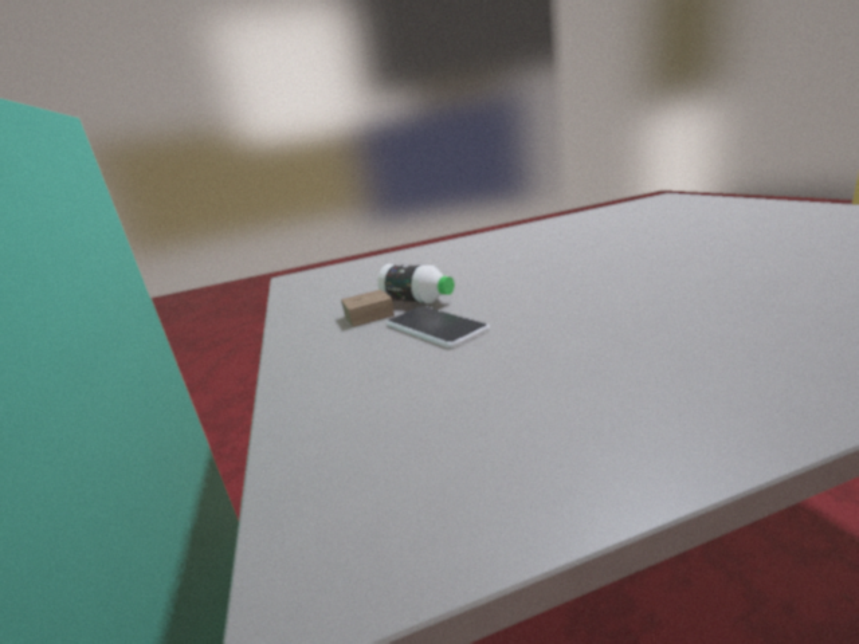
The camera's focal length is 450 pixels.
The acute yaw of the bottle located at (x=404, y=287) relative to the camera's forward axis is 50 deg.
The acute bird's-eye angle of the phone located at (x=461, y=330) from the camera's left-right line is 51 deg.
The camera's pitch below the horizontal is 21 deg.
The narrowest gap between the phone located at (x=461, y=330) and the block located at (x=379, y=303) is 0.8 in.
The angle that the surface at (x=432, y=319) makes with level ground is 0 deg.
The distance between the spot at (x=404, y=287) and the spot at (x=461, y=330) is 6.7 in.
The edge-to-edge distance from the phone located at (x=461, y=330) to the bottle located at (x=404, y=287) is 0.6 in.
